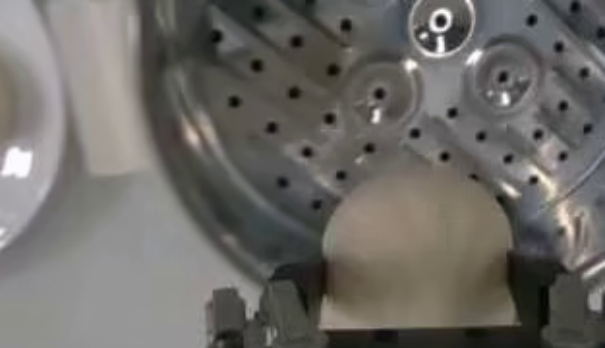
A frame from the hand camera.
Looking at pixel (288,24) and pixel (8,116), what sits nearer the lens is pixel (288,24).
